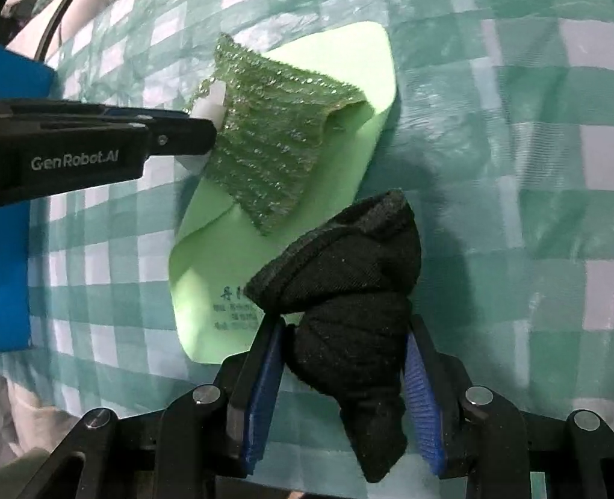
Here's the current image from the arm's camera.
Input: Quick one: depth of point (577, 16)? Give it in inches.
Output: roughly 4.7 in
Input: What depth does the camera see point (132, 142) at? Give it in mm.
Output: roughly 108 mm
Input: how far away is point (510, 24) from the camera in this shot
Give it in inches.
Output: roughly 5.3 in
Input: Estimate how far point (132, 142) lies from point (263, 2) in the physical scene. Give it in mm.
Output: roughly 151 mm
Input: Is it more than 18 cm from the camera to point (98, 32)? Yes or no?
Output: yes
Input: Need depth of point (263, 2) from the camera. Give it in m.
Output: roughly 0.195 m
